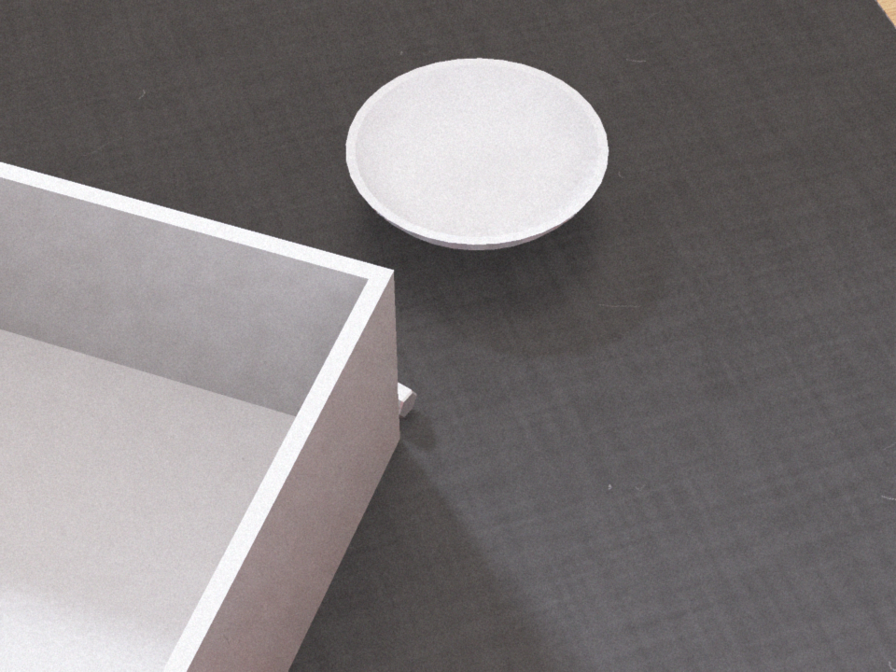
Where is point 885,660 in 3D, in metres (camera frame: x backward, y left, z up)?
(-0.551, -0.119, -0.088)

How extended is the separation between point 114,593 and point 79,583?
0.010 meters

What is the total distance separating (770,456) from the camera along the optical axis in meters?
0.595

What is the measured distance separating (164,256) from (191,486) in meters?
0.069

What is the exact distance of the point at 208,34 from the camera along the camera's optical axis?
0.715 m

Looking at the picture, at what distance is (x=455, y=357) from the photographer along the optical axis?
620mm

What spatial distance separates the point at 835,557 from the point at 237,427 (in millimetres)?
178

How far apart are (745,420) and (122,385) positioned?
0.187 metres

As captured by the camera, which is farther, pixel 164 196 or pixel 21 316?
pixel 164 196

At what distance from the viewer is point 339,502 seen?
0.553 m

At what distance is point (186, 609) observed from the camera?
0.559 meters

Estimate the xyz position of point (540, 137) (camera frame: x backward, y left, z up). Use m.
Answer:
(-0.672, -0.031, 0.066)

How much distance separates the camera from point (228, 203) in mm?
662

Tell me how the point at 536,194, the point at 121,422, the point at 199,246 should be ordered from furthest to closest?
the point at 536,194
the point at 121,422
the point at 199,246

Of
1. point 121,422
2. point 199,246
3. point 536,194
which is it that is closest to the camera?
point 199,246

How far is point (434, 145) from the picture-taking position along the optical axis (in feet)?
2.208

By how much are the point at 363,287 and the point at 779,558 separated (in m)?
0.142

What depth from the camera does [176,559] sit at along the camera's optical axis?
569mm

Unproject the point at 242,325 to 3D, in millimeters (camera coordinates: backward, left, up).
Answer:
(-577, 59, 3)

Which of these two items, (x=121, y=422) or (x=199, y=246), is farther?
(x=121, y=422)

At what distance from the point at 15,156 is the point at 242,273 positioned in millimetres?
153

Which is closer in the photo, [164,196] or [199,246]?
[199,246]

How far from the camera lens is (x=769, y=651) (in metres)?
0.553
